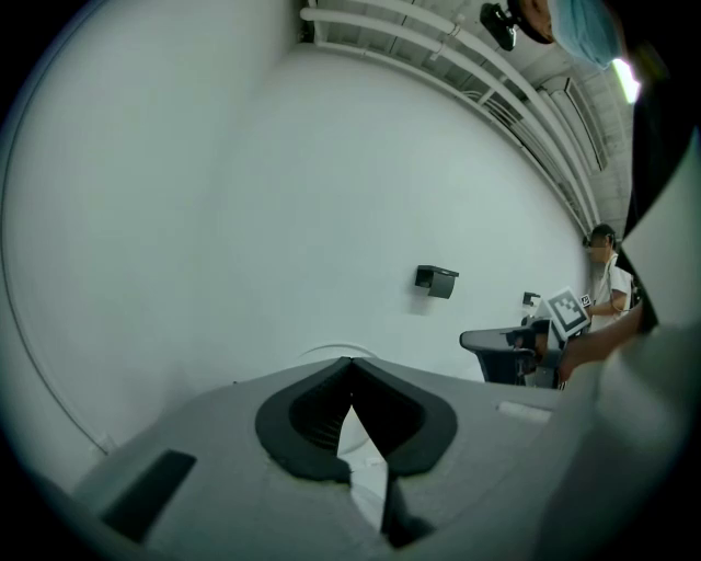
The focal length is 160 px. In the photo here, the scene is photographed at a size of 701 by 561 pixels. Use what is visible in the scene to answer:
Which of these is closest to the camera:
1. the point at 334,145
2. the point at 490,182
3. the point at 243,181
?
the point at 243,181

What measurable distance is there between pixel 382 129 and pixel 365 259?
2.451 ft

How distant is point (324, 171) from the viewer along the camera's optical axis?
2.243 feet

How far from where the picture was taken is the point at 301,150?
2.154 feet

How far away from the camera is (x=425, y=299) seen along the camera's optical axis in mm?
809

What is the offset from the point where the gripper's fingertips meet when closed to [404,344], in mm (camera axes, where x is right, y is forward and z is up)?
(268, 688, -292)

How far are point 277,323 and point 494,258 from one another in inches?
53.58

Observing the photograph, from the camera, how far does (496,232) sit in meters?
0.916

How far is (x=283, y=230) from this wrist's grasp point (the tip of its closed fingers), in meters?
0.678

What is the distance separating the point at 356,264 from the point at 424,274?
12.83 inches

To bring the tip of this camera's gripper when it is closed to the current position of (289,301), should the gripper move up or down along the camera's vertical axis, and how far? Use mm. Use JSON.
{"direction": "down", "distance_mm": 50}

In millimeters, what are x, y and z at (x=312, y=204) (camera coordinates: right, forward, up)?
(-169, 682, 324)

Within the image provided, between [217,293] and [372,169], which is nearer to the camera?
[217,293]

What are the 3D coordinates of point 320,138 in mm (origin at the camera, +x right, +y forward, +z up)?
(-153, 669, 690)

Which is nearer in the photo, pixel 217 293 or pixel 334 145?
pixel 217 293

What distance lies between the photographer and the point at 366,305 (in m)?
0.748

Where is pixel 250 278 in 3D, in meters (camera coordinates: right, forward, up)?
(-0.432, 0.644, -0.005)

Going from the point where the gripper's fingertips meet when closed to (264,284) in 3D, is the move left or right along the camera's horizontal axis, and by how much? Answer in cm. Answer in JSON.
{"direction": "left", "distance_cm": 37.7}

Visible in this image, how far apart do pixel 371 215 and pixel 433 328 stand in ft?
2.207

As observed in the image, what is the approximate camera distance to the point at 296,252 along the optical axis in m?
0.679

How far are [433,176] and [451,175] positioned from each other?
15.9 centimetres

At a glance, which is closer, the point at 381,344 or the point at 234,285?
the point at 234,285

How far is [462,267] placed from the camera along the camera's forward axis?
2.801 ft

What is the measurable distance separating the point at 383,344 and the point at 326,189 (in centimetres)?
78.5

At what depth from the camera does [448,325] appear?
0.851 m

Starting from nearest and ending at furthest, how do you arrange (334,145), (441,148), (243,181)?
(243,181) < (334,145) < (441,148)

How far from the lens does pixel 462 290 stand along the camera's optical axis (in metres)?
0.861
